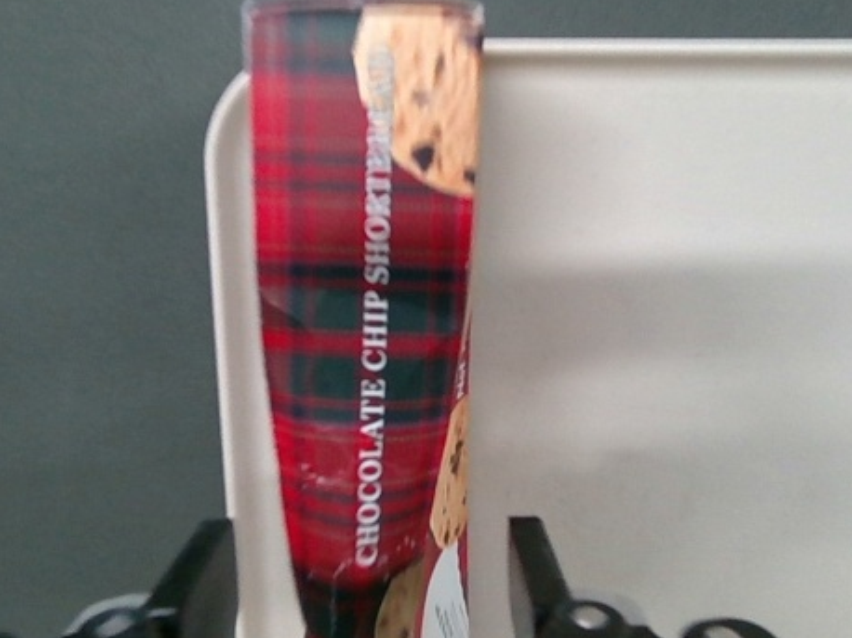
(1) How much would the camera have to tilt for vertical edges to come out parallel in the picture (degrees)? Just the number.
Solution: 77
